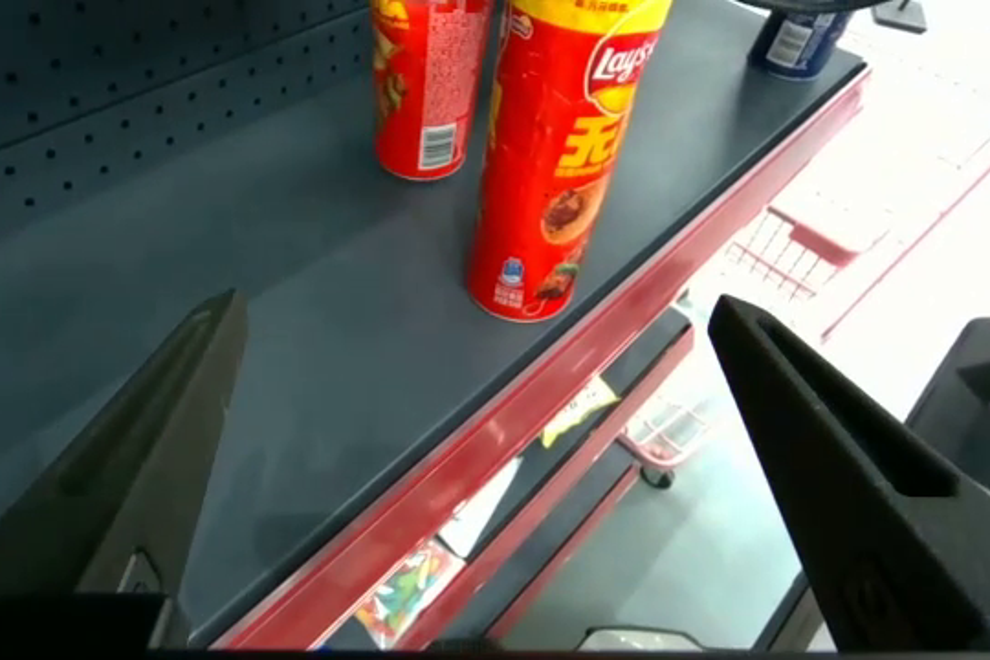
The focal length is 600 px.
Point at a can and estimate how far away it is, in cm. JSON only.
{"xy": [578, 43], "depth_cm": 23.5}
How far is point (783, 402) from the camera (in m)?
0.103
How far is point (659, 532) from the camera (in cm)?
129.4
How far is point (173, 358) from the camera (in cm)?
10.1
